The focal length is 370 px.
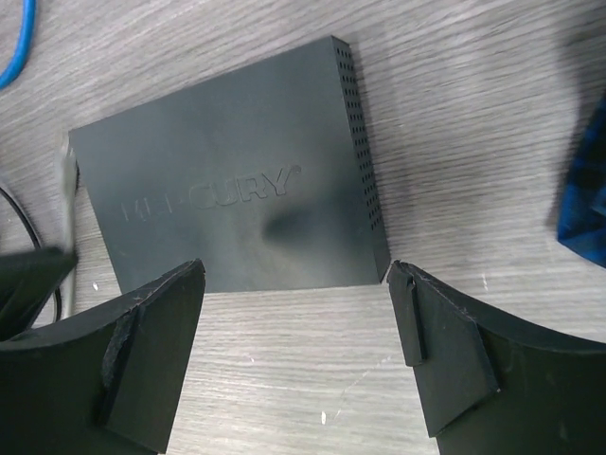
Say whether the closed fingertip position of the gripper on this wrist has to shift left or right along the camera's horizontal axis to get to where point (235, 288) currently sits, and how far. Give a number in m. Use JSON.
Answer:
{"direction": "left", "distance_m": 0.032}

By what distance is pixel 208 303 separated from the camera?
0.229m

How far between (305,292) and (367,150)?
83mm

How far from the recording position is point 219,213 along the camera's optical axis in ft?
0.578

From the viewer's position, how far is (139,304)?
9.6cm

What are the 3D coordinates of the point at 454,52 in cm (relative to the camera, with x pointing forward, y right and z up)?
(14.3, 5.8, 6.8)

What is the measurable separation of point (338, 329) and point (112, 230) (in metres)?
0.138

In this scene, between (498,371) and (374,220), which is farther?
(374,220)

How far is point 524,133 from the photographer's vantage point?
14.1 centimetres

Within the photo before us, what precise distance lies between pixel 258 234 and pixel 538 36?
0.133 metres

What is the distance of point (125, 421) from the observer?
87 mm

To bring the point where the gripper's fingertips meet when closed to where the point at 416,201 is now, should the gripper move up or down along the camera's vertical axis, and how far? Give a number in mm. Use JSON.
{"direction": "up", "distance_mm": 29}

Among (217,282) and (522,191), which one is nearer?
(522,191)

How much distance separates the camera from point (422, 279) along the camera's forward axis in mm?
122

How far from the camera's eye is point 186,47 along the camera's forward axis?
18.7 cm

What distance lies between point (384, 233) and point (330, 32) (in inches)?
3.58

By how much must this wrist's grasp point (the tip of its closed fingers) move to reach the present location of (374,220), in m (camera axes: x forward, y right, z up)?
(0.007, 0.032, 0.021)

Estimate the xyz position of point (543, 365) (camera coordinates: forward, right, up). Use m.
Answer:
(0.059, 0.038, -0.022)

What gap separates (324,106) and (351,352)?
127 mm

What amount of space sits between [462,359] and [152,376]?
0.081m

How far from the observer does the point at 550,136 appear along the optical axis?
138mm

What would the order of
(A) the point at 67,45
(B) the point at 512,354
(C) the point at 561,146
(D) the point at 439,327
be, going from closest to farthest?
(B) the point at 512,354 → (D) the point at 439,327 → (C) the point at 561,146 → (A) the point at 67,45

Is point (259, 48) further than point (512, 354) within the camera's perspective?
Yes

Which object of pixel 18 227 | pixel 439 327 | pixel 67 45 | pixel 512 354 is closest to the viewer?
pixel 512 354

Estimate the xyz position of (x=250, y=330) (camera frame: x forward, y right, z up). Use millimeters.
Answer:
(222, -32, -62)

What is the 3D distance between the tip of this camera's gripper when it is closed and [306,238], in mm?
18

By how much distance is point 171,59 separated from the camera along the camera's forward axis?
0.192m
